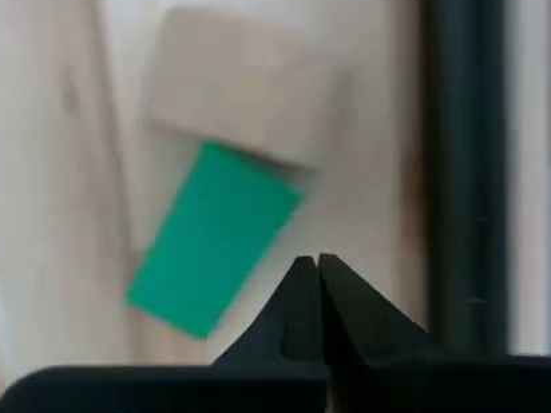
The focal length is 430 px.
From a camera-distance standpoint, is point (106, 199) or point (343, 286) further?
point (106, 199)

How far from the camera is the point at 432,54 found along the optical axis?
0.401 ft

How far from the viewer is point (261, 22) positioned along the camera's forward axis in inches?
4.91

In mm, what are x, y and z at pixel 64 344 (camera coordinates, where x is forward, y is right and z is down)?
(135, -66, 43)

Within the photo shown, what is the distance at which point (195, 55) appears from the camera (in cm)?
11.8

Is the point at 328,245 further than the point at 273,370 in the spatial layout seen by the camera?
Yes

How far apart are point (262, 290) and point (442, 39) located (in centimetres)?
9.0

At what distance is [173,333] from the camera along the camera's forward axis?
13.7 centimetres

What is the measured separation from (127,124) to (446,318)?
0.113 m

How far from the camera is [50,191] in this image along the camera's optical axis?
0.418 feet

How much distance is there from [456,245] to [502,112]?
0.129 ft

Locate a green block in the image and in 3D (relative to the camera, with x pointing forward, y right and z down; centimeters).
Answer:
(213, 237), at (12.3, -1.8, 0.9)

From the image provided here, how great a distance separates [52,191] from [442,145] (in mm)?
115

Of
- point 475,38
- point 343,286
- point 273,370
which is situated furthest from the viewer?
point 475,38

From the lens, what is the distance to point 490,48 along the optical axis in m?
0.117

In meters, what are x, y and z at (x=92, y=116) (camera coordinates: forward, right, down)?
(0.125, -0.053, -0.026)

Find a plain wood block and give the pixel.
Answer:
(241,92)

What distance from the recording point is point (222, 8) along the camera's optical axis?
0.123 metres

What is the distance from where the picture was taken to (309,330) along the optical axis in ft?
0.237
